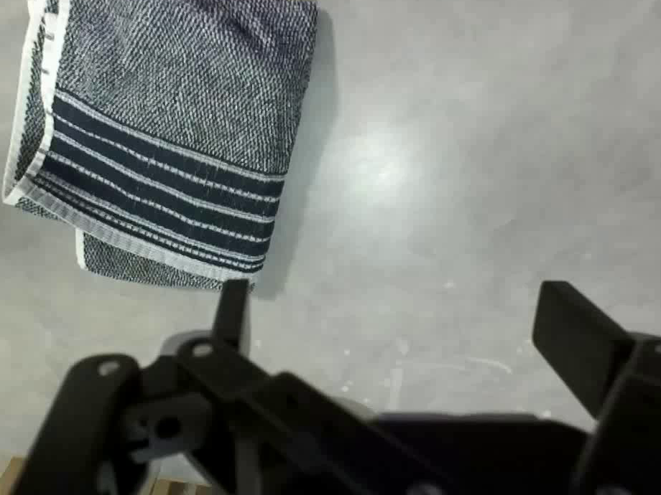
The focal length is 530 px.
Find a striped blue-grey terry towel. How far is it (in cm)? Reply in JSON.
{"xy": [165, 70], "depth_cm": 38.7}
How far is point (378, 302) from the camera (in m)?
0.53
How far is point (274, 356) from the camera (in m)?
0.58
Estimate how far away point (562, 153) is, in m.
0.44
